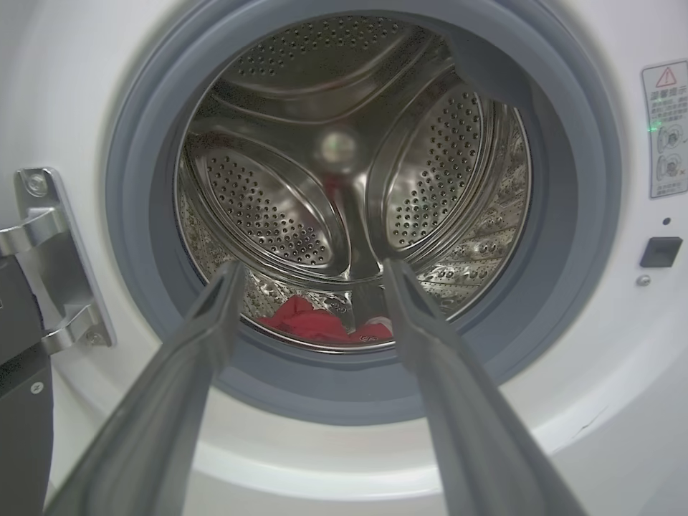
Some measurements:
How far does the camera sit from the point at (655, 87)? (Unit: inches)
7.9 inches.
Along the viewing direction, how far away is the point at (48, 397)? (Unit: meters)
0.225 meters.
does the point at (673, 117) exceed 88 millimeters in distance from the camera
Yep.
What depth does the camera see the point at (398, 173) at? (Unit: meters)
0.614 meters.
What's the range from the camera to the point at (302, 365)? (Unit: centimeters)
36.2 centimeters.
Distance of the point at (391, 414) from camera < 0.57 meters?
Yep.
